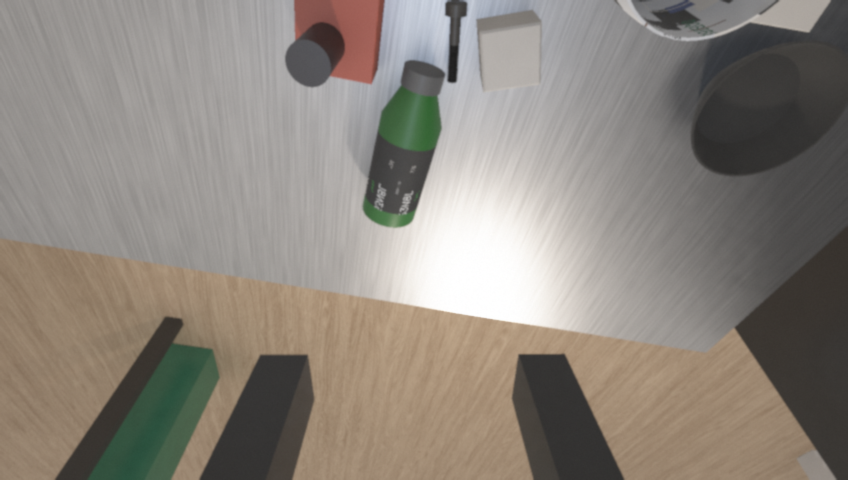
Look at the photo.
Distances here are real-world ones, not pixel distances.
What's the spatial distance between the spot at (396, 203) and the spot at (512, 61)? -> ~5.3 inches.
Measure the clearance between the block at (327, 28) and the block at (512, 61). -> ~2.5 inches.
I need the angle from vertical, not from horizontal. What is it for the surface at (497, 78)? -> ~90 deg.
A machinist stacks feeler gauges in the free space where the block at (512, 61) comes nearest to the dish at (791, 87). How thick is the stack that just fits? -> ~4.5 inches.
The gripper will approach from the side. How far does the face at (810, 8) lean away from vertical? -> ~90 deg.
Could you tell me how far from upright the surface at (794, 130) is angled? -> ~28 deg.
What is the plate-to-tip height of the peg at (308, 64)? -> ~1.7 inches.
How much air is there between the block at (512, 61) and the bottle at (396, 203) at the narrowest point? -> ~1.0 inches.
